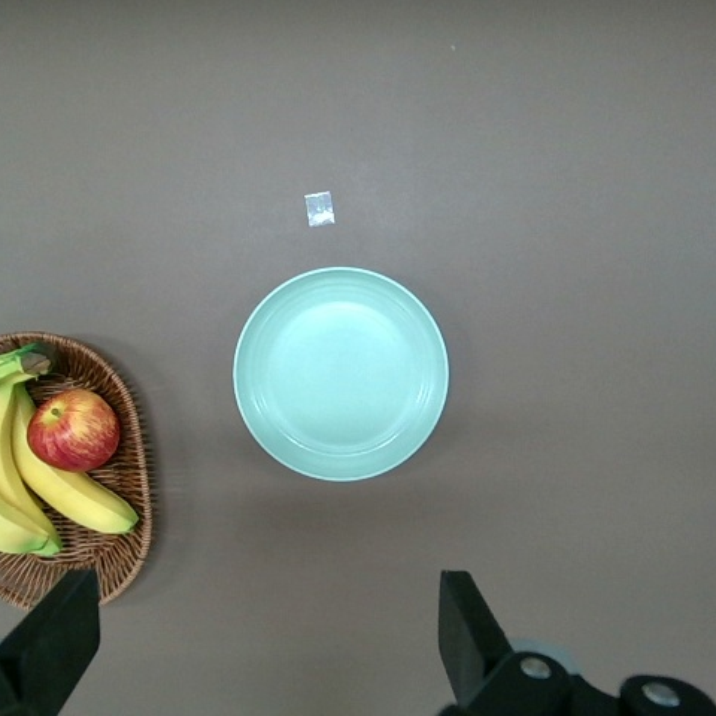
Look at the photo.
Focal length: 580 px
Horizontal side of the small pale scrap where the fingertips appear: left
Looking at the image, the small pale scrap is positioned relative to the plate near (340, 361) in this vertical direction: up.
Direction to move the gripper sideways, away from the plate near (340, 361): left.
